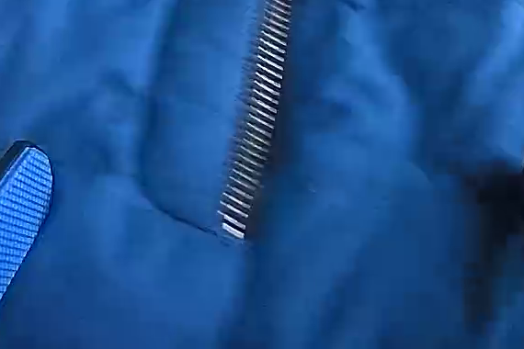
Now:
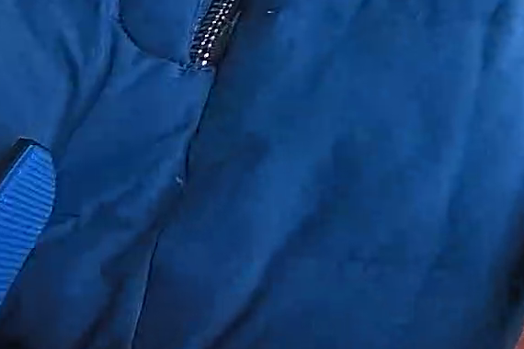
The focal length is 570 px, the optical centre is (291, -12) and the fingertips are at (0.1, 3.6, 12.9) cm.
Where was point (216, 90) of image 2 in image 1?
[252, 268]
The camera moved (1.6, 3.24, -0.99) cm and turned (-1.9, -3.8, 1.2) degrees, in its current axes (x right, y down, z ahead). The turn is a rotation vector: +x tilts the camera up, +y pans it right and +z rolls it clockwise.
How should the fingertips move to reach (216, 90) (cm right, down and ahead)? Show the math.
Same point in image 1: (252, 268)
Lens distortion: too large to triangulate
Depth ≈ 11.9 cm
Right of the camera = (x − centre x) × depth ÷ focal length = (216 − 291) × 11.9 ÷ 570 = -1.6 cm
Down from the camera = (y − centre y) × depth ÷ focal length = (90 − (-12)) × 11.9 ÷ 570 = 2.1 cm
From the fingertips = (right, down, depth) − fingertips = (-1.6, 2.1, 11.9) − (0.1, 3.6, 12.9) = (-1.7, -1.5, -1.0) cm
Would the fingertips close on that exact spot? maybe
